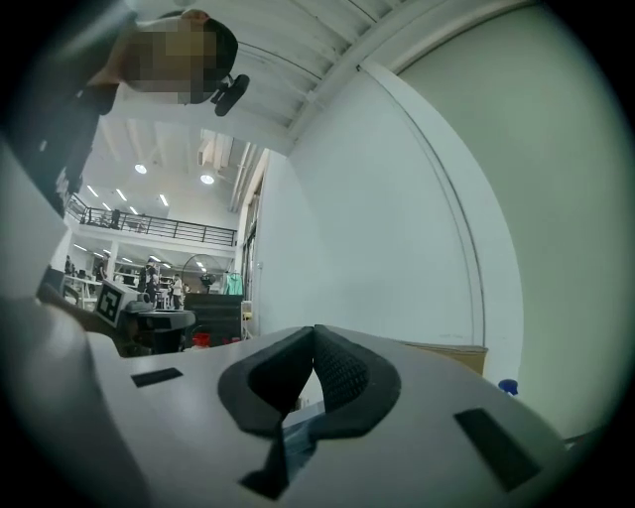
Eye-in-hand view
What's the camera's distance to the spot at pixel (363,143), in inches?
The depth is 25.7 in.
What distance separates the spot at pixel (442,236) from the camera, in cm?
Close to 35.7 cm.
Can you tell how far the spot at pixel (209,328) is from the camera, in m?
Its depth is about 1.002 m.
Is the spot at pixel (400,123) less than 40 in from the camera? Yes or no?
Yes
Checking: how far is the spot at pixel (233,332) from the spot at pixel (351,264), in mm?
My estimate is 1185 mm.
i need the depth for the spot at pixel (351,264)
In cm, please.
About 64.2 cm.
